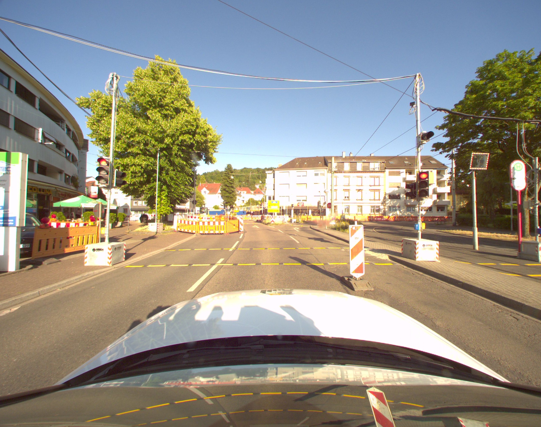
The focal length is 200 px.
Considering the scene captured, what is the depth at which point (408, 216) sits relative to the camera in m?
40.3

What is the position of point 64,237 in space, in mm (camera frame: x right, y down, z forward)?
(-7333, 871, 7082)

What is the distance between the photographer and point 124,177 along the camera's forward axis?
6.85 meters

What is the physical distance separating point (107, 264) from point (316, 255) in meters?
6.70

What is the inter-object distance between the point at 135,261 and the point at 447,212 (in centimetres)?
5872

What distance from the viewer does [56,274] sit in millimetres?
5127

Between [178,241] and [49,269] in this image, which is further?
[178,241]

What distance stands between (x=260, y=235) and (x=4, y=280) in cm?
1096

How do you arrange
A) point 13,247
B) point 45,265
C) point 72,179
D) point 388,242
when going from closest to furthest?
point 13,247 < point 45,265 < point 388,242 < point 72,179

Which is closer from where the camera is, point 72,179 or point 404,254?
point 404,254

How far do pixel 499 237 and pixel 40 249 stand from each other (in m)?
23.1

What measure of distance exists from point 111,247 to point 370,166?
5059 centimetres

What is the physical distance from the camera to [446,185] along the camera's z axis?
46.1 m

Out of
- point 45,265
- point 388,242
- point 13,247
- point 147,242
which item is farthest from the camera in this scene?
point 388,242

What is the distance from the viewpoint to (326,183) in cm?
4757

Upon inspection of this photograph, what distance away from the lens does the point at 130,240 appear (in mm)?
11595

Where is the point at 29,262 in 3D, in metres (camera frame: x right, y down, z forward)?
(-7.29, 1.48, 6.03)

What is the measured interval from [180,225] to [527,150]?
23792 millimetres

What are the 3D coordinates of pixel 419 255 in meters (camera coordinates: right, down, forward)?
(4.52, 1.34, 6.30)

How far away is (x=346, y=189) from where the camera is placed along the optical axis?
4713 centimetres

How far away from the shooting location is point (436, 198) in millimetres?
46042

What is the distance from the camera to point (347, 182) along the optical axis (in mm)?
47506
